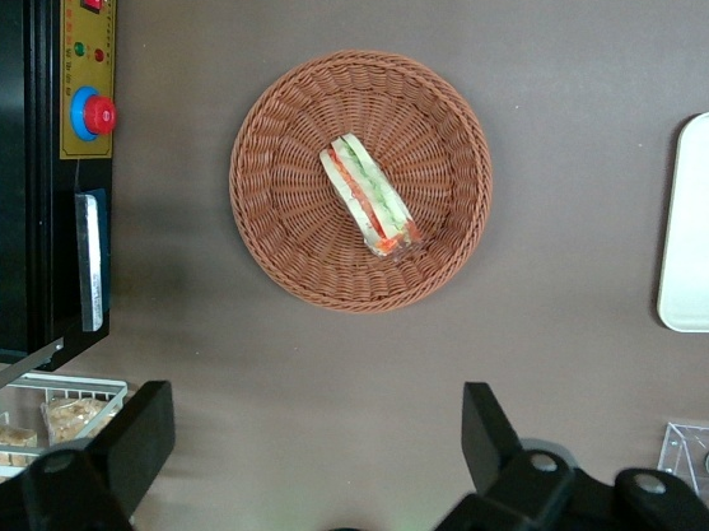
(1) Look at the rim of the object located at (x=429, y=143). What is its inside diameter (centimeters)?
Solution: About 27.4cm
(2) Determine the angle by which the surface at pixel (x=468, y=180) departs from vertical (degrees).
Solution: About 32 degrees
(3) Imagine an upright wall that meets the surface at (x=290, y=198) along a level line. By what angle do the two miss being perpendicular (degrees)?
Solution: About 2 degrees
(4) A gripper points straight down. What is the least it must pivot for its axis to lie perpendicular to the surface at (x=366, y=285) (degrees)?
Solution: About 48 degrees
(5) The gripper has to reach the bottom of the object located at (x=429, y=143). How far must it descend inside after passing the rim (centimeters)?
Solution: About 4.3cm
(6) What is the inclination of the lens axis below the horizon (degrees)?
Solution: About 74 degrees
